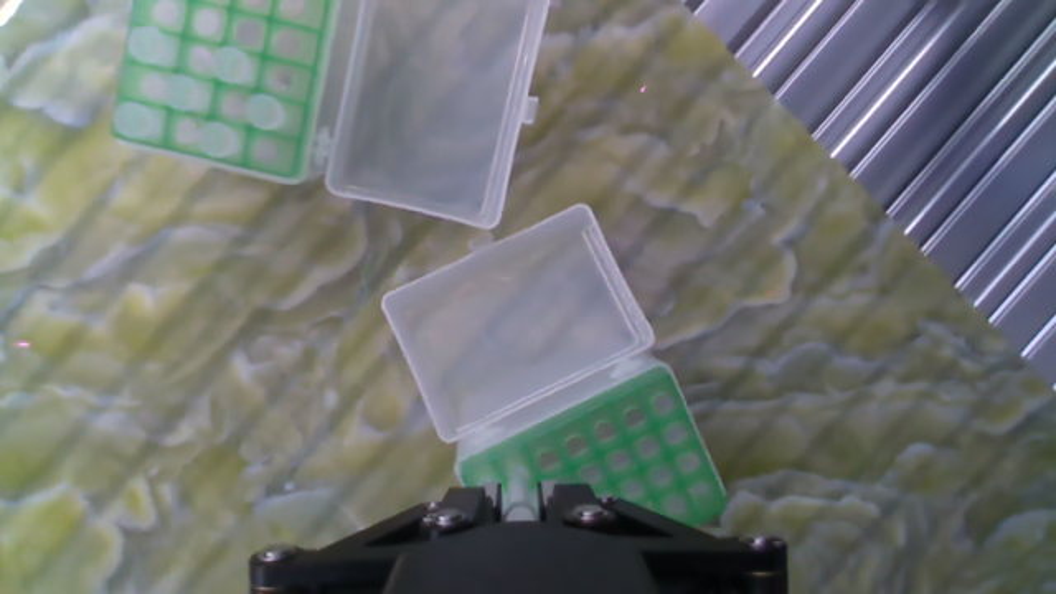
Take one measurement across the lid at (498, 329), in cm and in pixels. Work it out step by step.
Actual size ≈ 15.3 cm
Endpoints: (413, 370), (619, 273)
Size in the image = √((619 - 413)² + (370 - 273)²) = 228 px
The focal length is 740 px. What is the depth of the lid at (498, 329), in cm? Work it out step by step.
Depth = focal length × actual size / size in the image = 740 × 15.3 / 228 = 49.7 cm
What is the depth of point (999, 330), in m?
0.561
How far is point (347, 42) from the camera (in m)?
0.351
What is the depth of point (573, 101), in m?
0.499
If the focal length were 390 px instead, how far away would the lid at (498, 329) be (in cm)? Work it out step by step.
Depth = focal length × actual size / size in the image = 390 × 15.3 / 228 = 26.2 cm
